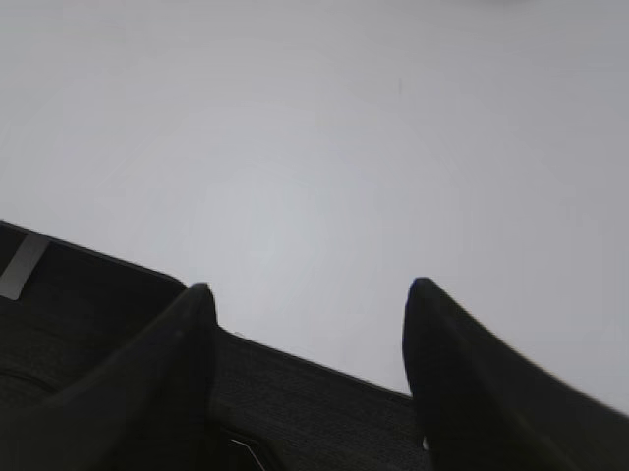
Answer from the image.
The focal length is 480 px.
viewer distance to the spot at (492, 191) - 352 mm
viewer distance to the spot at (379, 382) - 300 mm
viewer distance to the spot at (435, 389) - 98 mm
